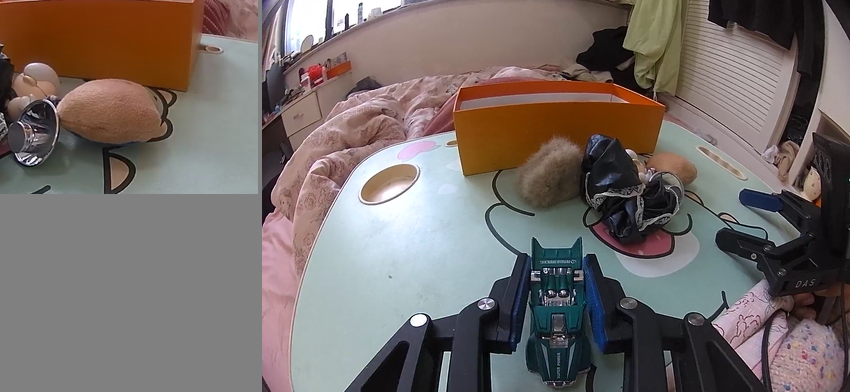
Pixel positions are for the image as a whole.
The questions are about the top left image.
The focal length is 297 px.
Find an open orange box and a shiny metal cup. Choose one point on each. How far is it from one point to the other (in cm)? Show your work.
Open orange box: pixel (80, 35), depth ~ 22.2 cm
Shiny metal cup: pixel (34, 134), depth ~ 15.8 cm
Difference across the image ~ 8.0 cm
Depth difference = 22.2 - 15.8 = 6.4 cm
Distance = sqrt(difference across the image**2 + depth difference**2) = sqrt(8.0**2 + 6.4**2) = 10.2 cm
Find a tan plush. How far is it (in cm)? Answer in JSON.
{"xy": [111, 112], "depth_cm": 15.5}
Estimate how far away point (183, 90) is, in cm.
22.2
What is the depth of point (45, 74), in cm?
19.3
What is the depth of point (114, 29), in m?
0.210
